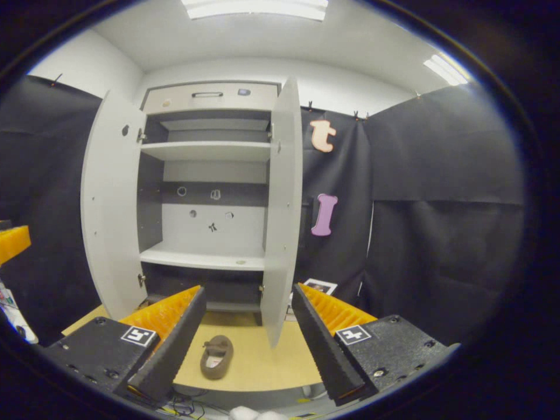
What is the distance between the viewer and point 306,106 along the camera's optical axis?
123.8 cm

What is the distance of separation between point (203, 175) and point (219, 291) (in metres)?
0.595

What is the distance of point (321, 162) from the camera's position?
120.2 cm

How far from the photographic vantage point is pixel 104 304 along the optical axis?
0.251m

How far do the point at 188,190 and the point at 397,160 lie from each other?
1220 millimetres

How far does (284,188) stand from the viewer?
42.3 cm

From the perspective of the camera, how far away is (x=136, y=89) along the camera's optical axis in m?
1.171

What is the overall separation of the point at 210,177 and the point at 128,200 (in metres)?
0.415

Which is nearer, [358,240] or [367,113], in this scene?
[358,240]

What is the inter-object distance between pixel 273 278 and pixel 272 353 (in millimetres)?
352

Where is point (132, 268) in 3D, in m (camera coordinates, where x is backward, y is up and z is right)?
(-0.443, -0.222, -0.477)

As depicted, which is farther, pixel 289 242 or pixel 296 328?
pixel 296 328

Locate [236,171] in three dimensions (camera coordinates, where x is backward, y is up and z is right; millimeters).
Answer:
(-828, 202, -197)

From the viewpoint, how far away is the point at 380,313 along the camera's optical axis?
924 mm

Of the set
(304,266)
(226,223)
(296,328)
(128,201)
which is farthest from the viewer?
(304,266)

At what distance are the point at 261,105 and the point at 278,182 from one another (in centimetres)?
38.5

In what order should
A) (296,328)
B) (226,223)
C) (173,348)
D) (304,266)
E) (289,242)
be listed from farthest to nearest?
1. (304,266)
2. (226,223)
3. (296,328)
4. (289,242)
5. (173,348)

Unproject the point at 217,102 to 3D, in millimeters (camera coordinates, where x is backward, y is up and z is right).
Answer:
(-556, 460, -208)

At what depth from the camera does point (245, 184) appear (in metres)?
0.840

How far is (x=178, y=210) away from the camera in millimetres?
773

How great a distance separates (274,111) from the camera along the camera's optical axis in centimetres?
55.4

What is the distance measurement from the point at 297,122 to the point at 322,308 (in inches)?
14.27

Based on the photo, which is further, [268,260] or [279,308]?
[268,260]
